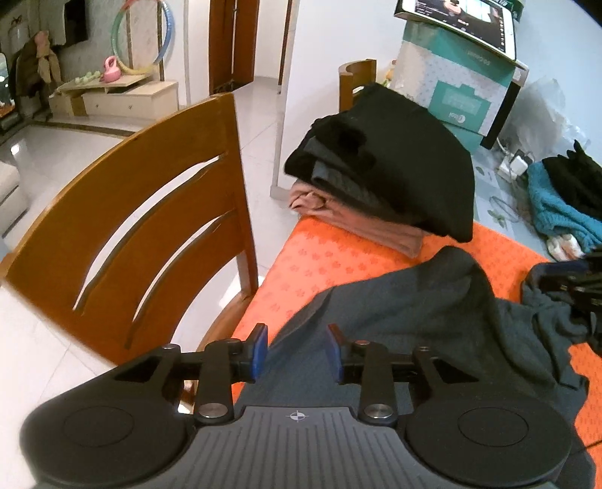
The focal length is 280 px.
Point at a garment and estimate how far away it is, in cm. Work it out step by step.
Location: (308, 201)
Edge pixels: (289, 193), (421, 246)
Size in the image = sqrt((421 - 289)**2 + (246 - 193)**2) = 142 px
Real size ~ 19.9 cm
Distance = focal length * real size / size in the image = 280 * 19.9 / 142 = 39.2 cm
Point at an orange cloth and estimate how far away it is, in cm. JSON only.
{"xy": [320, 257], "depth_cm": 35.5}
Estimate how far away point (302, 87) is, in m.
1.061
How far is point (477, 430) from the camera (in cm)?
4.6
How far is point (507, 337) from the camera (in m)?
0.295
